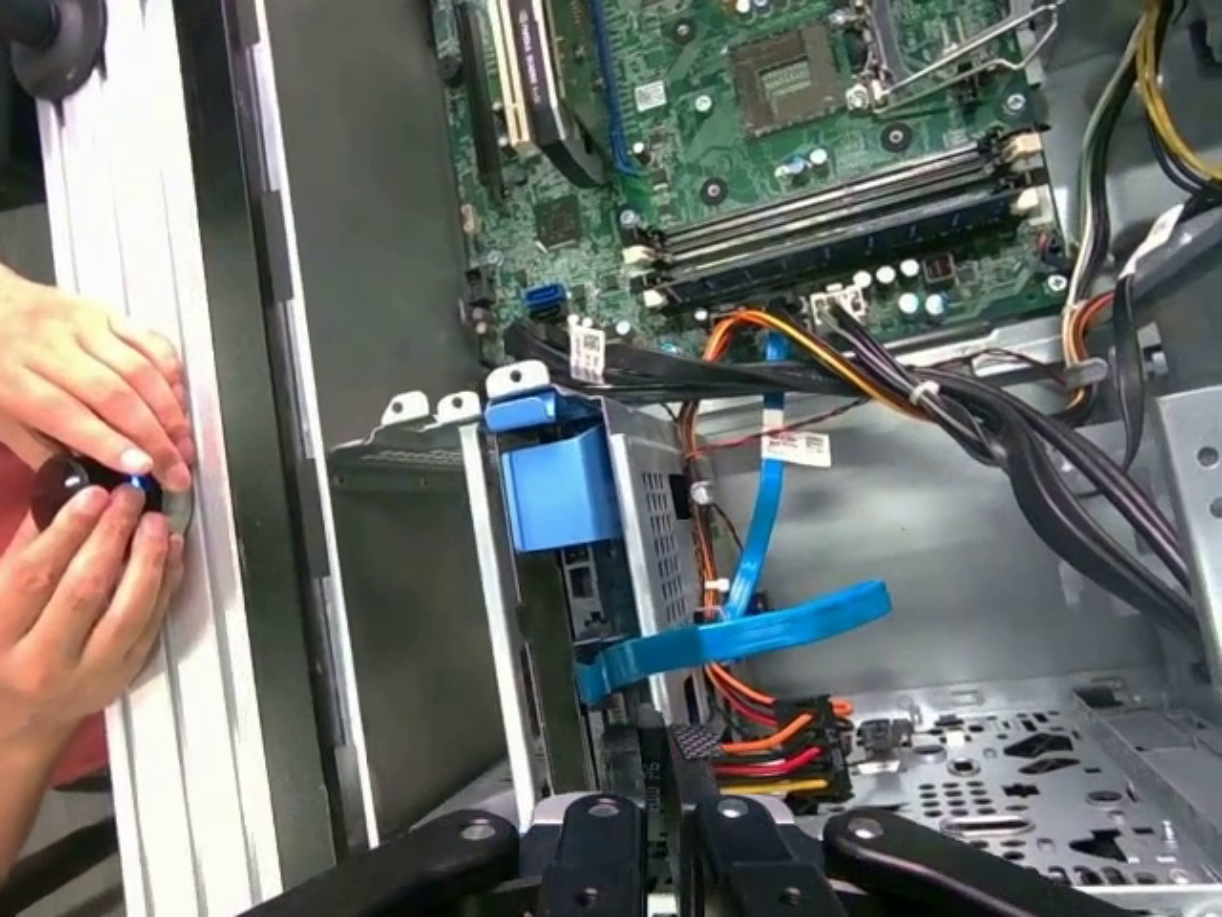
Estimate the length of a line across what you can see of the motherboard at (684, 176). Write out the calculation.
True size ≈ 25.1 cm
Edges: (456, 181), (1042, 169)
Size in the image = √((1042 - 456)² + (181 - 169)²) = 586 px
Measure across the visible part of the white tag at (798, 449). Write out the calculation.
True size ≈ 2.5 cm
Edges: (762, 449), (829, 449)
Size in the image = 829 - 762 = 67 px
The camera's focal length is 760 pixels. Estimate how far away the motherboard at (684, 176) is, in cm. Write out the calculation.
Depth = focal length · true size / size in the image = 760 · 25.1 / 586 = 32.6 cm
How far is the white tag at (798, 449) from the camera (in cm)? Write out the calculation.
Depth = focal length · true size / size in the image = 760 · 2.5 / 67 = 28.4 cm
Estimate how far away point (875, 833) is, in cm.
10.5
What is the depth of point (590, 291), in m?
0.34
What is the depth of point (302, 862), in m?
0.19
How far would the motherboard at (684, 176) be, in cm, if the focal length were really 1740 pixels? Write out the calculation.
Depth = focal length · true size / size in the image = 1740 · 25.1 / 586 = 74.5 cm
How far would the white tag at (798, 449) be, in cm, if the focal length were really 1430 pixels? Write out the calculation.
Depth = focal length · true size / size in the image = 1430 · 2.5 / 67 = 53.4 cm
